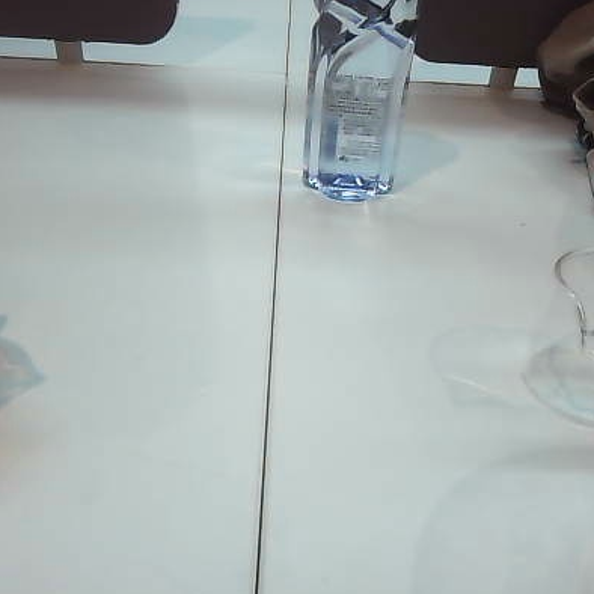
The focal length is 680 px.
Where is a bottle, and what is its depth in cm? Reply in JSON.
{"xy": [364, 44], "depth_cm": 38.9}
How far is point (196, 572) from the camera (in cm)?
22.6
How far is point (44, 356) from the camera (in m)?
0.31
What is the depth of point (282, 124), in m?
0.55
